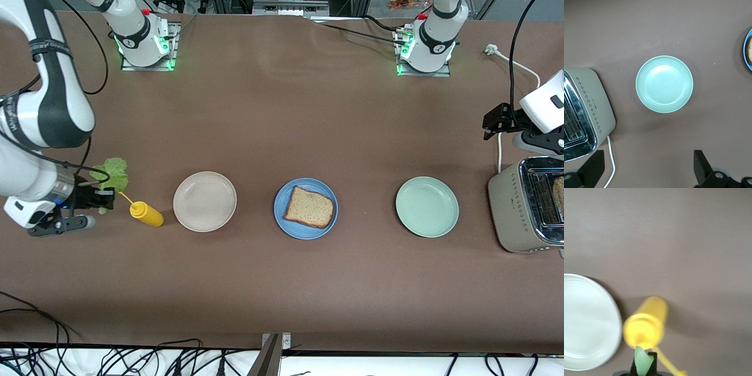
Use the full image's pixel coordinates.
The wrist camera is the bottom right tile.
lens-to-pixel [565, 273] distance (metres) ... 0.39
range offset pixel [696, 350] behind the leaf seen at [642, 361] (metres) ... 0.24
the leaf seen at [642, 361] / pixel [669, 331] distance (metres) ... 0.25
